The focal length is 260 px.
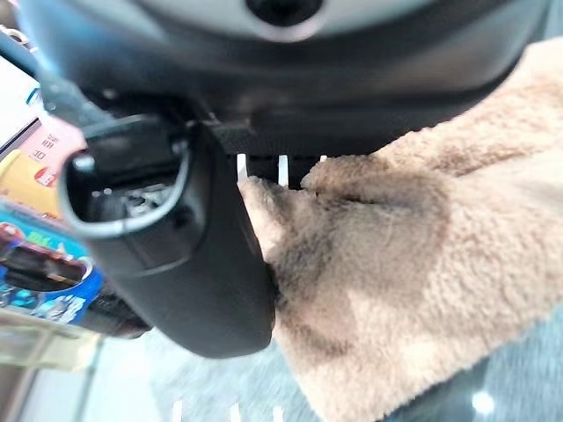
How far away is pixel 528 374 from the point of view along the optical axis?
85mm

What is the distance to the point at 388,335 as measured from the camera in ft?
0.292

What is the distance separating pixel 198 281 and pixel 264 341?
0.039 meters

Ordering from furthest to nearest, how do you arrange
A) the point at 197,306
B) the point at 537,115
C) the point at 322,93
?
the point at 537,115 → the point at 197,306 → the point at 322,93

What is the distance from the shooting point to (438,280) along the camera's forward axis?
0.275 feet

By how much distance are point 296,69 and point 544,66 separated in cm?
14.0

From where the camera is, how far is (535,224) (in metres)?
0.076

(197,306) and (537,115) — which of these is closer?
(197,306)

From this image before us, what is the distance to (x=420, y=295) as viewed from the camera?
8.5 cm

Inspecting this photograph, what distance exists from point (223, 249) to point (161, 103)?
3.6 centimetres

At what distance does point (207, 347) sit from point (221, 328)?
0.035ft

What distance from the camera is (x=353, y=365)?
0.090 m

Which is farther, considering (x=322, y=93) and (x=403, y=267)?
(x=403, y=267)

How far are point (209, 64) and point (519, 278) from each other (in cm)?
9.7

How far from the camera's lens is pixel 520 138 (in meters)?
0.099

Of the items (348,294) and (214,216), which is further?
(348,294)

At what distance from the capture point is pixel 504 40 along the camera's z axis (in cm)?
4.3

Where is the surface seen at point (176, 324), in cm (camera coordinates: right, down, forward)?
(-2.9, 2.9, 7.4)

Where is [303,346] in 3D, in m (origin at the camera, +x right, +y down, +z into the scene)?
(0.008, 0.044, 0.092)

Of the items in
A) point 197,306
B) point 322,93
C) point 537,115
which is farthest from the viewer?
point 537,115

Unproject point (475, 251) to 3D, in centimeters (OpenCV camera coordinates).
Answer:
(5.9, 1.0, 8.0)

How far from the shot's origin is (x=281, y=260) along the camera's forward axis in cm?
9.1

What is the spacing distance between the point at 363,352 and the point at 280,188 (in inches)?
2.57
